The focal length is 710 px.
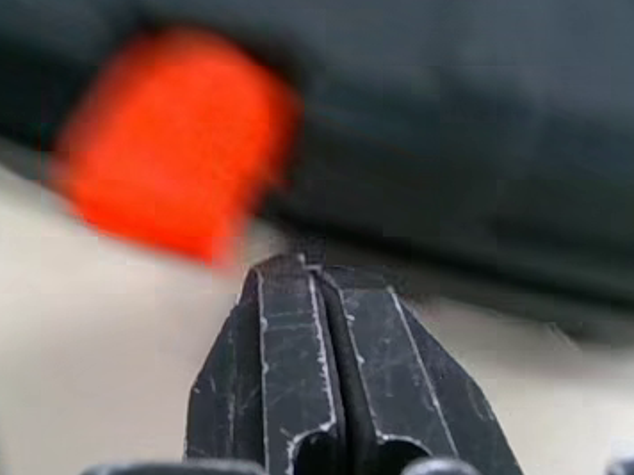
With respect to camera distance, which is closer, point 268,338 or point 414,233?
point 268,338

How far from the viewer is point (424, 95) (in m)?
0.120

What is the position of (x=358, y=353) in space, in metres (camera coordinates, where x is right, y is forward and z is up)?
(0.004, 0.072, -0.012)

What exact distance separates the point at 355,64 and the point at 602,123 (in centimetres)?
4.1

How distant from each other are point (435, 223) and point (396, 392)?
0.226ft

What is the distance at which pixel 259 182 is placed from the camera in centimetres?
13.1

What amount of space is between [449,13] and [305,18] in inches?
0.96

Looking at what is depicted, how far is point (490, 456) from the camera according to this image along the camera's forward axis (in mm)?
63

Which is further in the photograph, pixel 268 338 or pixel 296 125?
pixel 296 125

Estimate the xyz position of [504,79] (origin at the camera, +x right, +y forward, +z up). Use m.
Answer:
(0.030, 0.118, 0.026)

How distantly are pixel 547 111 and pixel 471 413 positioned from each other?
6.6 cm

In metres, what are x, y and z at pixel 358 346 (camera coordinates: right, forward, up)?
(0.004, 0.073, -0.011)

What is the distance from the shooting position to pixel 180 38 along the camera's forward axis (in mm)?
128

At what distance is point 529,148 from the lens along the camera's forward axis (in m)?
0.119

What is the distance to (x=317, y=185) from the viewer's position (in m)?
0.132

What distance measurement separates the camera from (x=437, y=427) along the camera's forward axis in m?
0.064

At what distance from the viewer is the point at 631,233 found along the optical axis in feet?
0.419

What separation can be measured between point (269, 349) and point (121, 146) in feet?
0.220

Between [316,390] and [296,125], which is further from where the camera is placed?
[296,125]

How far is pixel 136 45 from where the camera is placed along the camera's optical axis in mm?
130

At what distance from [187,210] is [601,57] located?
0.073 metres
